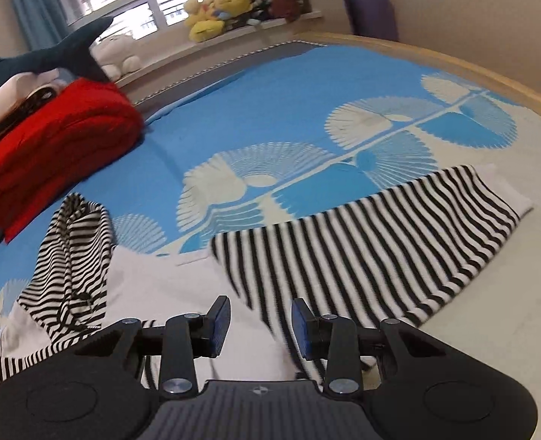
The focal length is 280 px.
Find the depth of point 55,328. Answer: ~311 mm.
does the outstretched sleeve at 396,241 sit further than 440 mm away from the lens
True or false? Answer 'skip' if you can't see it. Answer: False.
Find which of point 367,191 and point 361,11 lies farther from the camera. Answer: Point 361,11.
